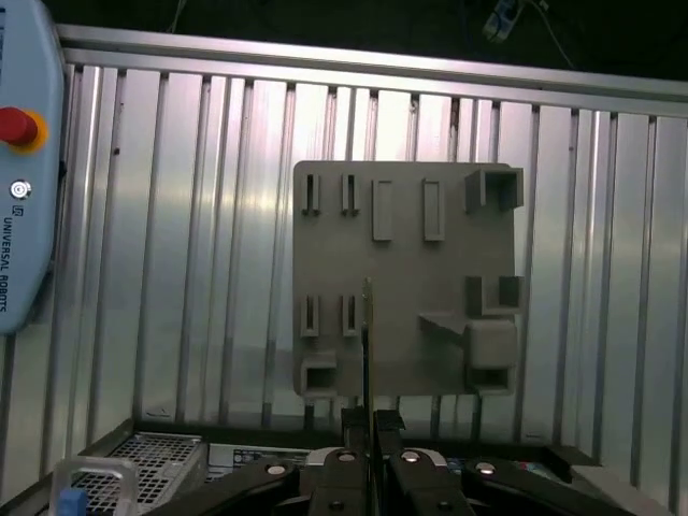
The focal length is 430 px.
Prompt: Does the plate at (403, 259) lie farther from the camera than the point at (137, 17)? Reply YES or NO.
Response: NO.

Prompt: Distance of the teach pendant at (22, 183) from the lens (centimetres)?
Response: It's about 35.6 cm away.

Prompt: Camera-wise, the point at (533, 384) or the point at (75, 479), which is closer?
Response: the point at (75, 479)

Prompt: Guess how far the point at (500, 385) is from the lens. Answer in centimetres.
Response: About 36.6 cm.

Prompt: Find the depth of the point at (61, 127). Answer in centimetres.
Response: It's 39.0 cm away.

Prompt: If you measured straight from the plate at (403, 259) to the teach pendant at (22, 183) with a ruler, what would you get (centimetres)?
Response: It comes to 33.6 cm.

Prompt: How far does the camera sit from the point at (501, 272) (centimetres)?
Response: Close to 39.7 cm.

